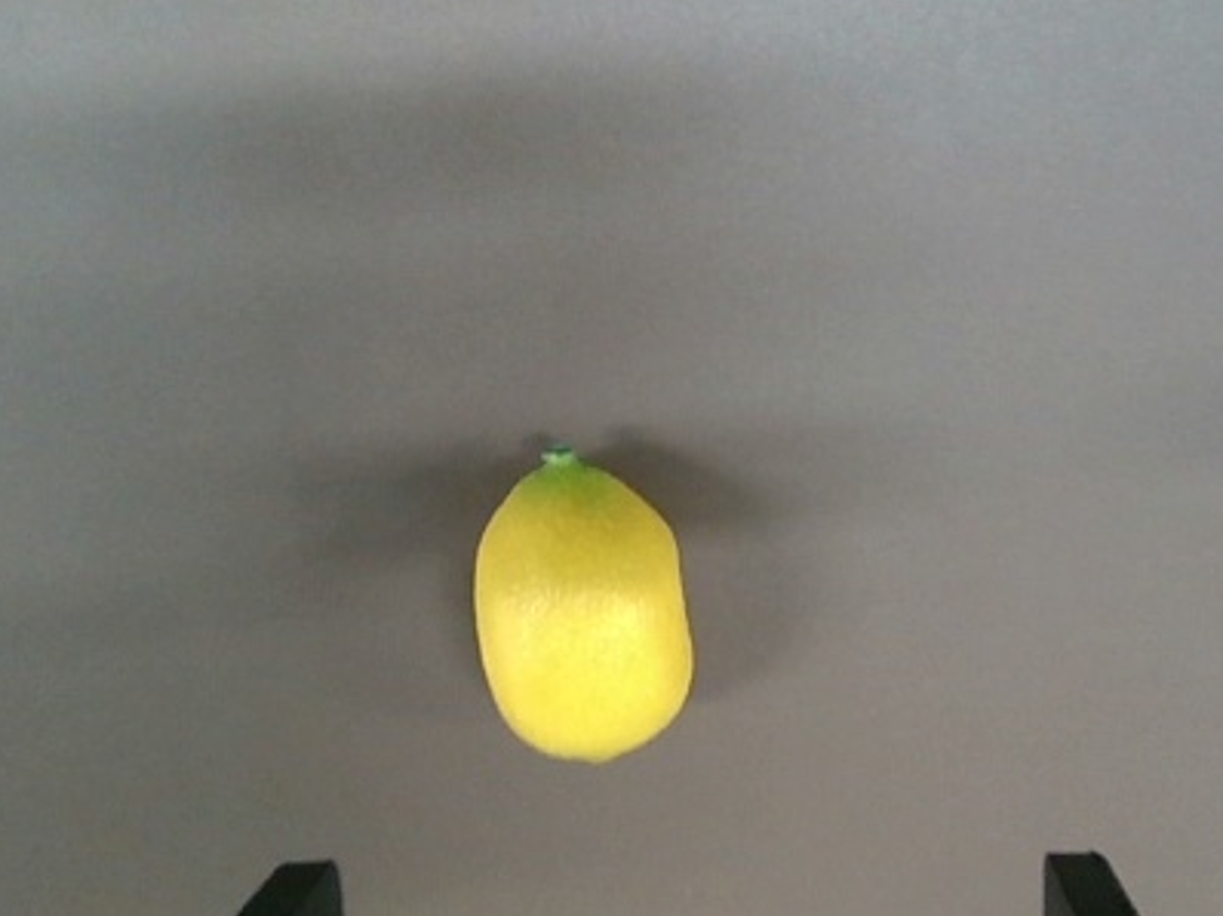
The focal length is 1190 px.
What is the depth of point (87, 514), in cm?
35.7
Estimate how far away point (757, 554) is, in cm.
37.2
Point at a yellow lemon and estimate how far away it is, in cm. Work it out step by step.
Location: (588, 613)
Endpoints: (557, 446), (602, 760)
Apparent size = √((602 - 557)² + (760 - 446)²) = 317 px
Physical size ≈ 8.9 cm
Depth = focal length · physical size / apparent size = 1190 · 8.9 / 317 = 33.4 cm
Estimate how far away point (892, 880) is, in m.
0.416
